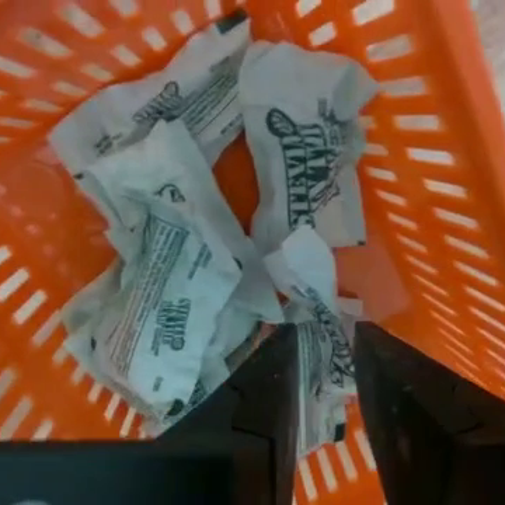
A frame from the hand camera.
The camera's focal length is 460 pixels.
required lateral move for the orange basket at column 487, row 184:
right
